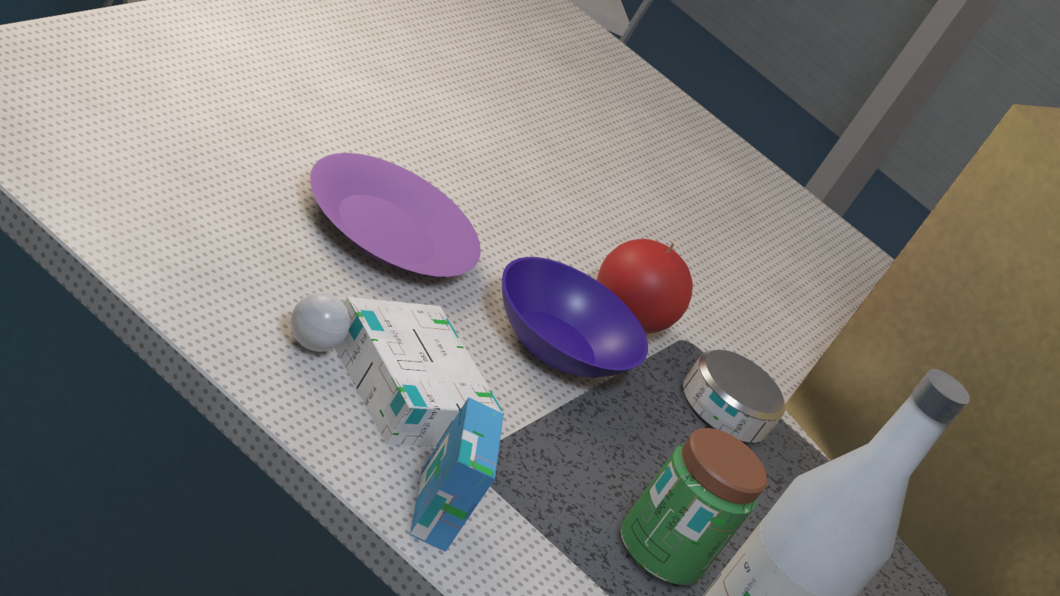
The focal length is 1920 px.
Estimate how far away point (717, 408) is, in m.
1.59
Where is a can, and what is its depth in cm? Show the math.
Position in the image: (734, 395)
Endpoints: (693, 366), (774, 426)
Apparent span = √((774 - 693)² + (426 - 366)²) = 101 px
True span ≈ 8.4 cm
Distance from the camera = focal length · true span / apparent span = 1920 · 8.4 / 101 = 159.7 cm
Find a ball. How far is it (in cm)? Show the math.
Position in the image: (319, 321)
Endpoints: (299, 342), (341, 301)
Apparent span = √((341 - 299)² + (342 - 301)²) = 59 px
True span ≈ 4.2 cm
Distance from the camera = focal length · true span / apparent span = 1920 · 4.2 / 59 = 136.7 cm
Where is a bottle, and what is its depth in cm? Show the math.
Position in the image: (843, 507)
Endpoints: (809, 471), (895, 539)
Apparent span = √((895 - 809)² + (539 - 471)²) = 110 px
True span ≈ 6.7 cm
Distance from the camera = focal length · true span / apparent span = 1920 · 6.7 / 110 = 116.9 cm
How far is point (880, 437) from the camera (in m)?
1.17
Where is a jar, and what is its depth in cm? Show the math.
Position in the image: (693, 507)
Endpoints: (645, 571), (741, 442)
Apparent span = √((741 - 645)² + (571 - 442)²) = 161 px
True span ≈ 11.6 cm
Distance from the camera = focal length · true span / apparent span = 1920 · 11.6 / 161 = 138.3 cm
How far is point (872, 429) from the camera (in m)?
1.63
